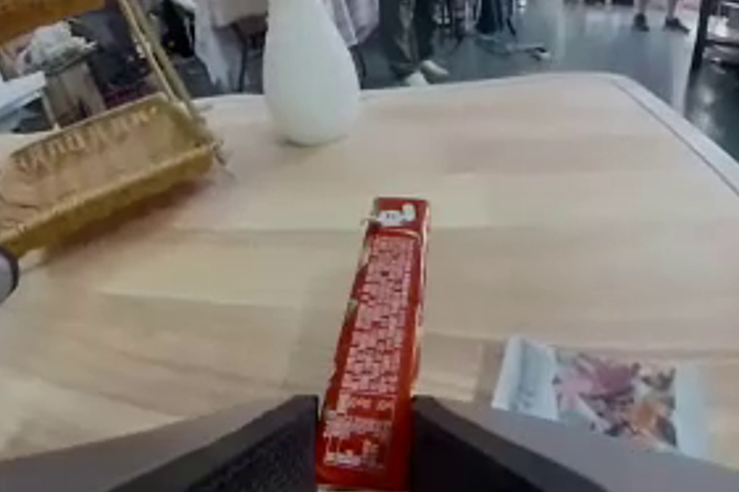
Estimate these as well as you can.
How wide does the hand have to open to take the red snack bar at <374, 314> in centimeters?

2.5 cm.

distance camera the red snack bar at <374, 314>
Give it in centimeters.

12.7 cm.

